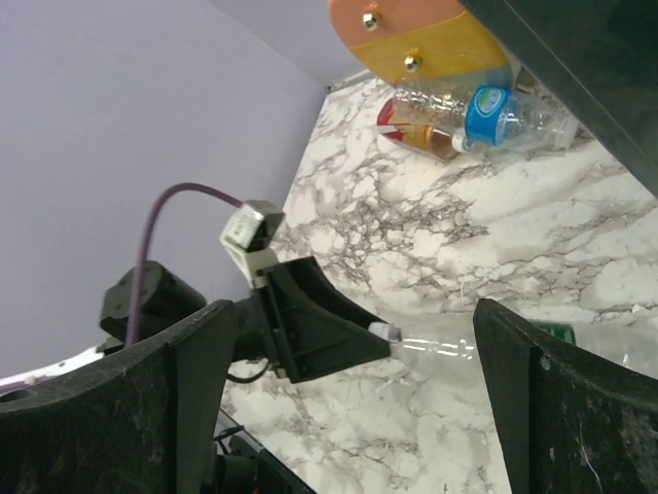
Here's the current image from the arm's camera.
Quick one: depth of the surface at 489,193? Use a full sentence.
From the viewpoint of this photo, the surface at 489,193 is 54.5cm away.
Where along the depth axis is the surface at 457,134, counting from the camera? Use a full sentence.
In camera coordinates, the surface at 457,134 has a depth of 56.1cm.
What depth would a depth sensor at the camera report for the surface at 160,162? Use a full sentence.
Along the camera's viewing axis, the surface at 160,162 is 89.4cm out.
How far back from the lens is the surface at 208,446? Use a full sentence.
Measured from the camera, the surface at 208,446 is 12.5cm away.
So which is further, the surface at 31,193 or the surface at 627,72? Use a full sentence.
Comparing the surface at 31,193 with the surface at 627,72, the object at greater depth is the surface at 31,193.
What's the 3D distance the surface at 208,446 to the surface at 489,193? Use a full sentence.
The segment joining the surface at 208,446 and the surface at 489,193 has a length of 49.7cm.
